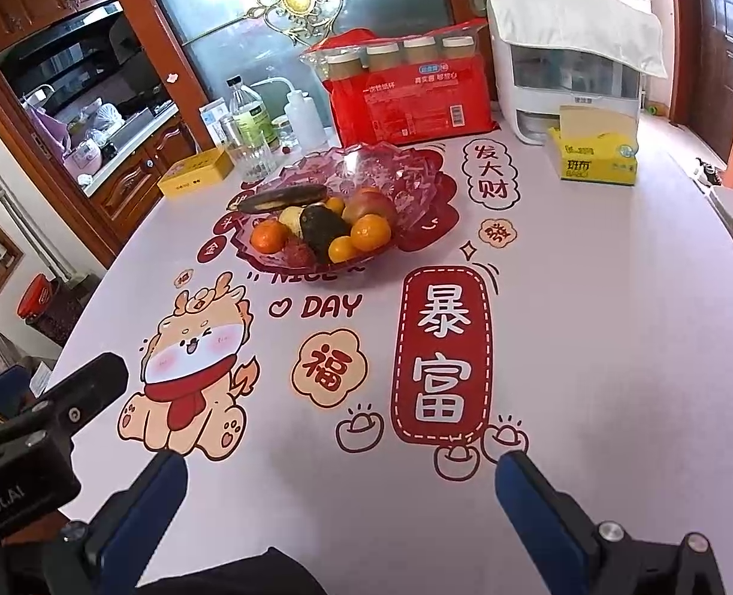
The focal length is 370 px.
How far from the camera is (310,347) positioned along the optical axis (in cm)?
39.3

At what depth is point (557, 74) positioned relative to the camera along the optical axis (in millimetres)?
454

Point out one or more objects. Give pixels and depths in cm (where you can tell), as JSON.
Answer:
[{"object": "apple", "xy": [370, 201], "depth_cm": 43.3}, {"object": "pink glass fruit bowl", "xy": [400, 173]}]

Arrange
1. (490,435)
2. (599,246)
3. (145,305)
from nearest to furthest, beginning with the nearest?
1. (490,435)
2. (599,246)
3. (145,305)

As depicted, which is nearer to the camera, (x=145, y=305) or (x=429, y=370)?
(x=429, y=370)

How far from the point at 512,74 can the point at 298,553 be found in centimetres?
68.8

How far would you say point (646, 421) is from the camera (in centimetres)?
25.4

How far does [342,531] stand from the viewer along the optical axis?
261 mm

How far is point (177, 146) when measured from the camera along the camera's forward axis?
1.724m

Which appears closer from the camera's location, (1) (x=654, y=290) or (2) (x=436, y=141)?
(1) (x=654, y=290)

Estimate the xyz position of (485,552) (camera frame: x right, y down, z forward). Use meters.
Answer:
(0.098, 0.195, 0.225)

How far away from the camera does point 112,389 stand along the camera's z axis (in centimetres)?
11.6

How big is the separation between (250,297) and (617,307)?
0.451m

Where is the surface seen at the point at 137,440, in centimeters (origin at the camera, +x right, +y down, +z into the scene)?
(-28.1, 16.9, 36.0)

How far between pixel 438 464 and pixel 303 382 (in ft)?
0.528

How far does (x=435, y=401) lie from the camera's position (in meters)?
0.322

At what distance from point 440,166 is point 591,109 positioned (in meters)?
0.283

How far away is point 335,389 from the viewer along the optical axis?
0.353 meters
